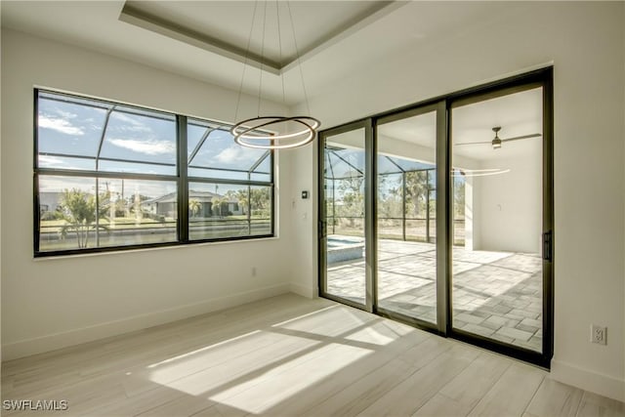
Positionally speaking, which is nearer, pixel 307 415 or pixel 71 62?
pixel 307 415

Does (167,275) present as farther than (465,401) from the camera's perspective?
Yes

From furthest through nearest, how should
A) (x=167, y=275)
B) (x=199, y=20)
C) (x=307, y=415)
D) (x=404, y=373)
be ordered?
(x=167, y=275) → (x=199, y=20) → (x=404, y=373) → (x=307, y=415)

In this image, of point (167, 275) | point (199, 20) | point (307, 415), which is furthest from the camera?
point (167, 275)

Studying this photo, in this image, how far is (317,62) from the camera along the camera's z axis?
135 inches

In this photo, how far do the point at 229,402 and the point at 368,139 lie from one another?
10.1ft

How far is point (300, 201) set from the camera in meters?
4.70

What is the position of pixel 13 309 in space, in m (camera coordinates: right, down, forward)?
(-2.69, 0.90, 2.70)

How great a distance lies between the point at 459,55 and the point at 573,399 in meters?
2.92

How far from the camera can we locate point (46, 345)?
9.36ft

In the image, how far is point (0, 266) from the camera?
263 centimetres

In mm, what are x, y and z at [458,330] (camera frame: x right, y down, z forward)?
(1469, 1228, 3023)

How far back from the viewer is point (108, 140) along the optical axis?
332cm

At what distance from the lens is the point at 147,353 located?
9.25ft

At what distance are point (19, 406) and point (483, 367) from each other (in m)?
3.47

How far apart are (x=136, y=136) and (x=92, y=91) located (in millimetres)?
589

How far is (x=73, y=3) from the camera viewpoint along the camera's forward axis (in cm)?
244

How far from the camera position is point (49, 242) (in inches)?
117

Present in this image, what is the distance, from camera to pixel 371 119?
3771 mm

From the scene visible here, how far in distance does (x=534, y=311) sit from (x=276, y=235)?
10.9 feet

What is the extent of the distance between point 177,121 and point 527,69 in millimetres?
3726

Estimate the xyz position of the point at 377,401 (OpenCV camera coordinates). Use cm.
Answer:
(45, 134, 208)

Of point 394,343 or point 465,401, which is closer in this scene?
point 465,401
